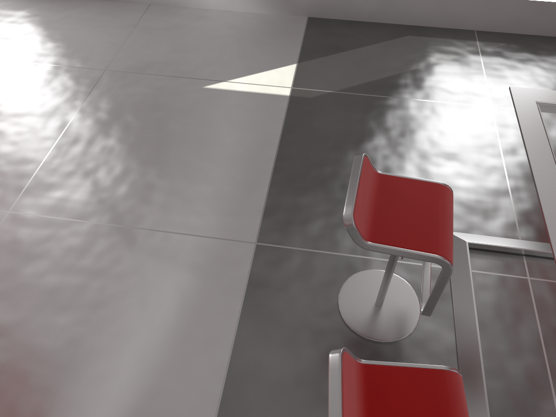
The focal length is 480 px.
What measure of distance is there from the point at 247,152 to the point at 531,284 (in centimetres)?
186

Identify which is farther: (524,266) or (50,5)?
(50,5)

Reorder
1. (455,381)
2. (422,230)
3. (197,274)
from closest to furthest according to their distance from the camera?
(455,381), (422,230), (197,274)

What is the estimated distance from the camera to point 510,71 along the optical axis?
3.85m

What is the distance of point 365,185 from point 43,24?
12.3 feet

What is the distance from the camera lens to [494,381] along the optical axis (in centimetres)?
222

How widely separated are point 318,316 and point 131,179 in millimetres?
1486

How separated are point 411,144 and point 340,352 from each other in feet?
7.16

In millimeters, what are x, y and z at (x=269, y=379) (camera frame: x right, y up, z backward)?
(-39, -788, -2223)

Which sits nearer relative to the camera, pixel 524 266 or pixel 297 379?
pixel 297 379

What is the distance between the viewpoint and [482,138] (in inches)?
131

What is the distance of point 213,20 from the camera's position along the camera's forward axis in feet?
14.3

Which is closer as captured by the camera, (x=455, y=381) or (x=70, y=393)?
(x=455, y=381)

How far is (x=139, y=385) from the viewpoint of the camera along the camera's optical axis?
2204mm

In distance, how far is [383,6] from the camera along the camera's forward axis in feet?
13.9

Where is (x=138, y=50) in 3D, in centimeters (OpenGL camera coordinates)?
(-117, 133, -404)

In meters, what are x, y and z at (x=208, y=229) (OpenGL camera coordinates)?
(-0.40, -0.12, -2.79)

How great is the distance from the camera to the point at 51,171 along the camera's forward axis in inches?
122

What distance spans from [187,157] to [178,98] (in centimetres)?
66

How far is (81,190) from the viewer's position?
9.82 ft

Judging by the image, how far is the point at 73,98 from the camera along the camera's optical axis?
360 centimetres

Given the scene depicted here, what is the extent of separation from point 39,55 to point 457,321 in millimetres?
3748

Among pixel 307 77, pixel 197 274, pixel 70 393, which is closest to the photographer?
pixel 70 393
